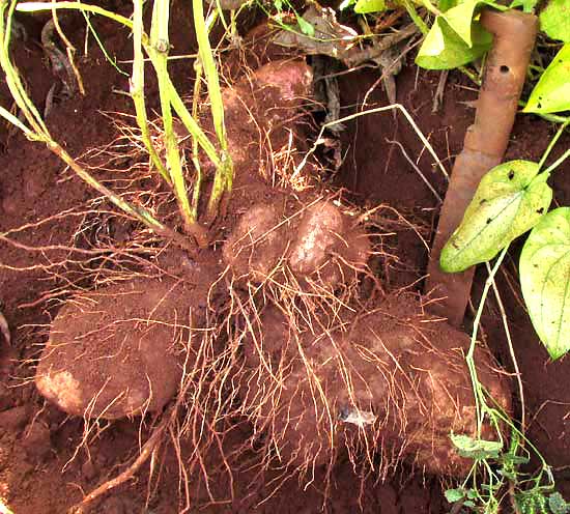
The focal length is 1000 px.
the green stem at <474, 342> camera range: 670 mm.
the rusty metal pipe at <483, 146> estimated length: 209 mm.
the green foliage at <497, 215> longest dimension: 93 mm.
